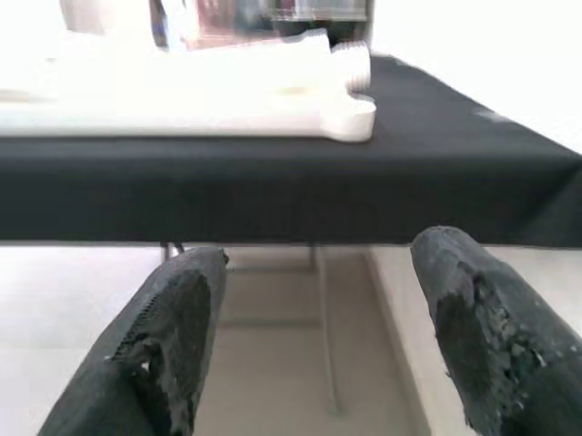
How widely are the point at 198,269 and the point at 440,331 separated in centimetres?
5.6

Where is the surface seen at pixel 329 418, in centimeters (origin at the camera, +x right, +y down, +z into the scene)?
(8.5, 45.9, 81.9)

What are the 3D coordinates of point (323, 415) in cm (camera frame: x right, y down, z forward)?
(7.1, 45.5, 82.3)

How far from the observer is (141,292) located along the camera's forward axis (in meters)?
0.071

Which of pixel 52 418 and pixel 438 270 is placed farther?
pixel 438 270

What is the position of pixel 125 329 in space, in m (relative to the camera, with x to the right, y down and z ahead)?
(-0.028, 0.020, 0.062)

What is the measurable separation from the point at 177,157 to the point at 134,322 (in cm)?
27.6

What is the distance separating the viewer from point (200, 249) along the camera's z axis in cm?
9.3

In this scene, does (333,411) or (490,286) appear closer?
(490,286)

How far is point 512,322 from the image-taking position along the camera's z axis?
0.061 meters

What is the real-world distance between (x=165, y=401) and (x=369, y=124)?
33.3 centimetres

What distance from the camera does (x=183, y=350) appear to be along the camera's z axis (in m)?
0.068

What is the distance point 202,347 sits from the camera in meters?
0.078

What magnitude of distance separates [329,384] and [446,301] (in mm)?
877

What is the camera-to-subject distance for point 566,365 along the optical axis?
5.5cm

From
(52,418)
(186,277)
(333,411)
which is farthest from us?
(333,411)

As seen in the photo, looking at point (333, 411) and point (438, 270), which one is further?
point (333, 411)

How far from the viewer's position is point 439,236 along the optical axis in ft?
0.296

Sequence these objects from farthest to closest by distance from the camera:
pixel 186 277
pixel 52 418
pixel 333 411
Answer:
1. pixel 333 411
2. pixel 186 277
3. pixel 52 418

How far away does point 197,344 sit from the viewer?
7.5 centimetres

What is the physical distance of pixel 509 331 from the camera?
2.40 inches

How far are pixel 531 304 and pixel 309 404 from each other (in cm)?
88.0

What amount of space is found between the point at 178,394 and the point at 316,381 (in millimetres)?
885
